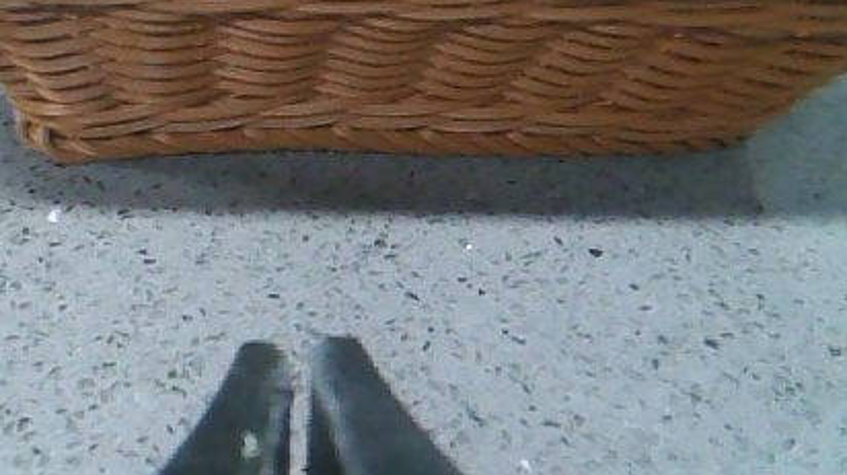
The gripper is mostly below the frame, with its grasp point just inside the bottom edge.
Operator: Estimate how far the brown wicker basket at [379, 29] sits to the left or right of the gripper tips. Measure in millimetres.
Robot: right: 17
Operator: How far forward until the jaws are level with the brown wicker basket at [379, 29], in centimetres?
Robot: 9.0
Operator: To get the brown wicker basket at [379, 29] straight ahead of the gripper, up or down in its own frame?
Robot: up
